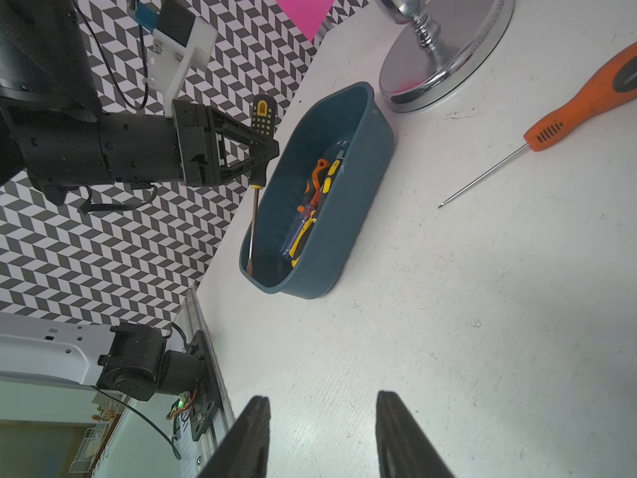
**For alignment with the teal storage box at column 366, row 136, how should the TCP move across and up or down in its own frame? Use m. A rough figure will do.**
right: 0.06 / up: 0.06

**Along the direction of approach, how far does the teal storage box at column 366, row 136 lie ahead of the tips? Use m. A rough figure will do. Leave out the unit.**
0.22

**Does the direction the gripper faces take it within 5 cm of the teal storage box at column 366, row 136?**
no

